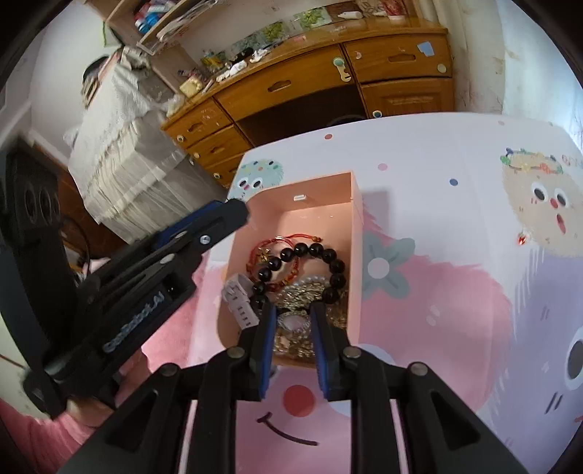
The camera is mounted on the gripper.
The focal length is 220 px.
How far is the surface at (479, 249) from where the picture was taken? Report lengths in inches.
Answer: Somewhere near 6.2 in.
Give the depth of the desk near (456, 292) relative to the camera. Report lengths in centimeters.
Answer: Its depth is about 15.6 cm.
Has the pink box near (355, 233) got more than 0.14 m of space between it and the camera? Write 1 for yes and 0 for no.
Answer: 1
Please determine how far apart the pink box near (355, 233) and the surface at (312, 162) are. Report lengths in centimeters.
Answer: Around 16.6 cm, point to point.
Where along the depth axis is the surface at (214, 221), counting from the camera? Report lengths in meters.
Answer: It's about 0.112 m away.
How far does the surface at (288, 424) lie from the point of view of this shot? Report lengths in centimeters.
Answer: 17.1 cm, roughly.
